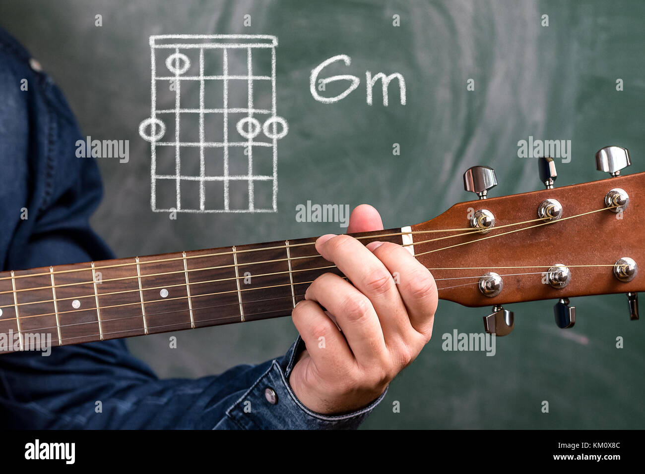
Input: Determine the physical width of the shirt cuff. Answer in centimeters. Format: JSON
Output: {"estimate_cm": 8.1}
Input: Tell me the distance between the shirt cuff seen at 286,403 and the guitar string seen at 513,231. Answer in centimeters. Format: JSON
Output: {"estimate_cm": 17.4}
Input: the depth at the guitar string seen at 513,231? Answer in centimeters. Format: JSON
Output: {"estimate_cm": 31.9}
